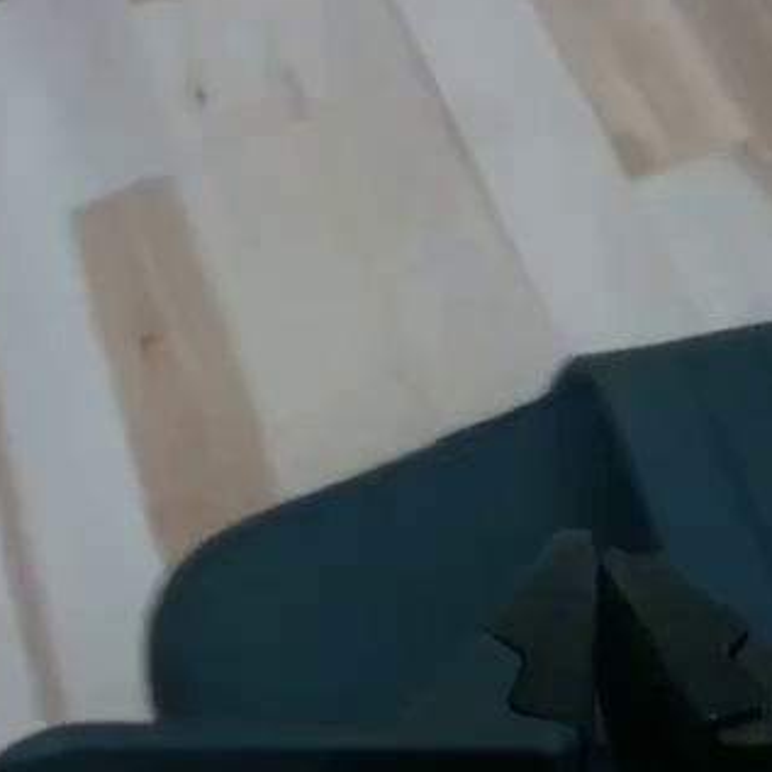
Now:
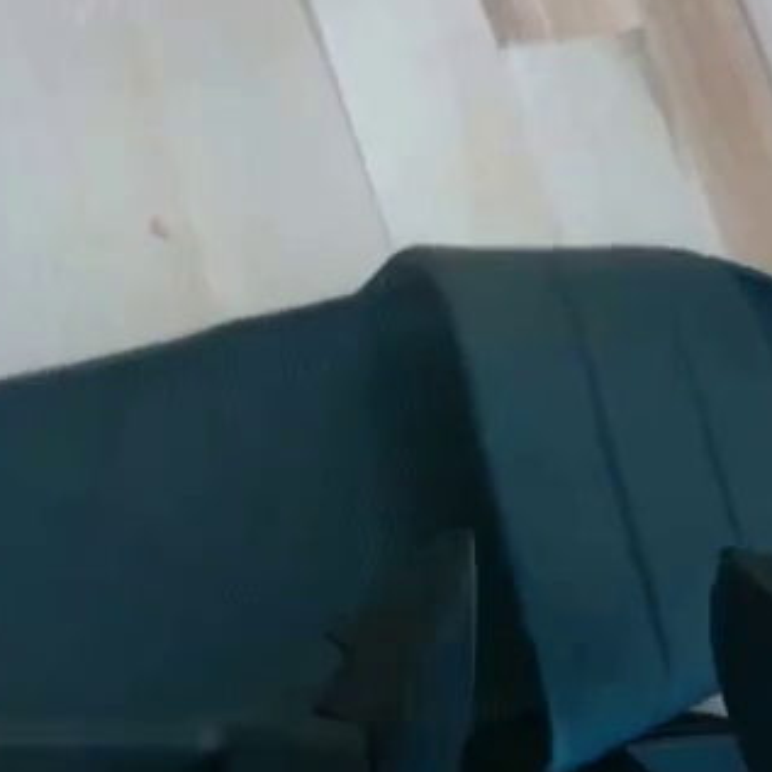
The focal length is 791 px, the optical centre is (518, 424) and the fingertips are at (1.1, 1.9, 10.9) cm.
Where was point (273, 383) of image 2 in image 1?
[489, 470]
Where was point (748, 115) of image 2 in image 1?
out of view
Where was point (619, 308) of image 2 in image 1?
[739, 375]
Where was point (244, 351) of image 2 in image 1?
[469, 450]
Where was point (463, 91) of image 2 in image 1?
[607, 219]
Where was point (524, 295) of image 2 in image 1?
[666, 383]
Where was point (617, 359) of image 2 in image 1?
[741, 414]
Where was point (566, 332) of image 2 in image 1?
[697, 399]
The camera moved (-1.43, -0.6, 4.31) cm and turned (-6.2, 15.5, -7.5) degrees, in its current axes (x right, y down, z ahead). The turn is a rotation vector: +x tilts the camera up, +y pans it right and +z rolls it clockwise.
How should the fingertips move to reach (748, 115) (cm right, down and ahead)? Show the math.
Same point in image 1: out of view, so can't triangulate
Depth by eye ≈ 22.3 cm
Right of the camera = (x − centre x) × depth / focal length = (748 − 518) × 22.3 / 791 = 6.5 cm
Down from the camera = (y − centre y) × depth / focal length = (115 − 424) × 22.3 / 791 = -8.7 cm
Offset = (right, down, depth) − fingertips = (6.5, -8.7, 22.3) − (1.1, 1.9, 10.9) = (5.4, -10.6, 11.4) cm
Between the fingers? no
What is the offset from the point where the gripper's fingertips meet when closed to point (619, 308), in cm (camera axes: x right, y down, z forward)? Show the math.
Same point in image 1: (739, 375)
Lens distortion: small
With the camera's turn undone = (739, 375) rotated by (6.2, -15.5, 7.5) degrees = (531, 306)
Parallax in x = 531 − 619 = -88 px
Pixels from centre = 531 − 518 = 13 px
Depth = (focal length × move right − pixels from centre × move ahead) / parallax = (791 × (-1.43) − 13 × 4.31) / (-88) = (-1131.13 − 56.03) / (-88) = -1187.16 / (-88) = 13.5 cm
Right of the camera = (x − centre x) × depth / focal length = (619 − 518) × 13.5 / 791 = 1.7 cm
Down from the camera = (y − centre y) × depth / focal length = (308 − 424) × 13.5 / 791 = -2.0 cm
Offset = (right, down, depth) − fingertips = (1.7, -2.0, 13.5) − (1.1, 1.9, 10.9) = (0.6, -3.9, 2.6) cm
Between the fingers? no
